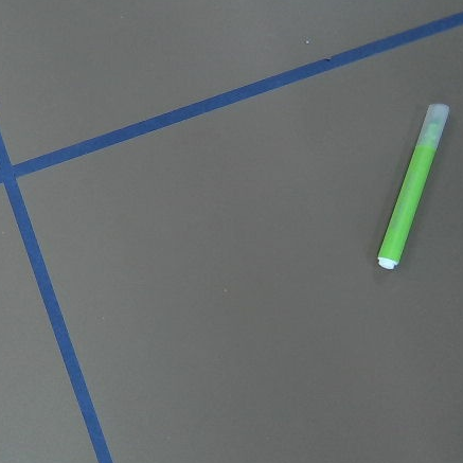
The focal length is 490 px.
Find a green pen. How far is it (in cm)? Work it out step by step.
Location: (390, 254)
Edges: (385, 268), (439, 104)
Apparent size = sqrt((439 - 385)^2 + (268 - 104)^2) = 173 px
Actual size: about 13.5 cm
Depth = focal length * actual size / apparent size = 490 * 13.5 / 173 = 38.2 cm
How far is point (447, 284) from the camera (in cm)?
38.7
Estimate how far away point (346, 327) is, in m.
0.383
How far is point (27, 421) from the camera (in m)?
0.374
